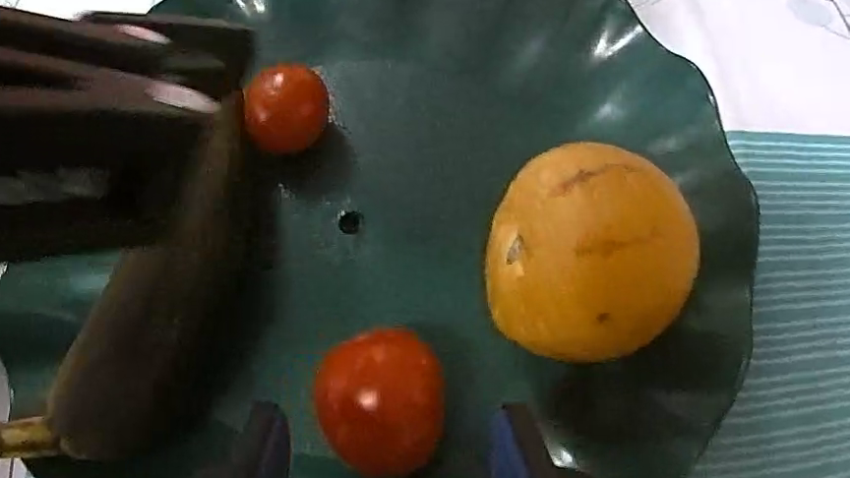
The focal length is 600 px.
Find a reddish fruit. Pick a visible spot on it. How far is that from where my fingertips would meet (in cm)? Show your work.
Where the fingertips would meet: pixel (394, 426), depth ≈ 12.9 cm
Reddish fruit: pixel (378, 386), depth ≈ 13.6 cm
Ahead = object depth - fingertip depth = 13.6 - 12.9 = 0.7 cm
Right of the fingertips ≈ -0.4 cm
Down from the fingertips ≈ -0.8 cm
Distance = √(ahead² + right² + down²) = √(0.7² + (-0.4)² + (-0.8)²) = 1.1 cm
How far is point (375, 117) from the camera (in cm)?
19.7
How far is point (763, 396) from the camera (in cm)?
14.9
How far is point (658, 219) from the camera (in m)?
0.120
